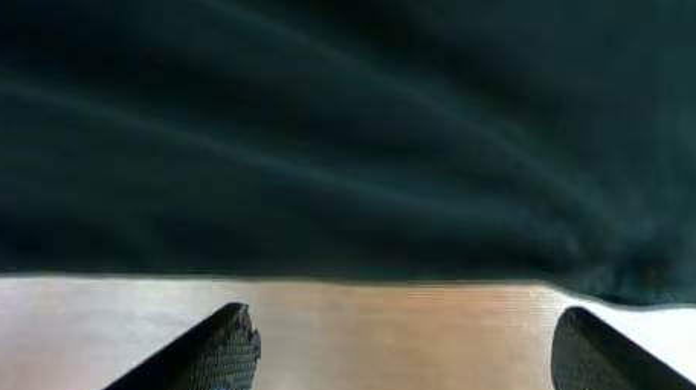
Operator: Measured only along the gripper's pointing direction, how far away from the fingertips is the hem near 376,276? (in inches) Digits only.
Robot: 3.3
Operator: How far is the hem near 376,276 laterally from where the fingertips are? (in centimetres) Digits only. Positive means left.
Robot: +1.1
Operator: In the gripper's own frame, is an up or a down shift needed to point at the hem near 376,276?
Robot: down
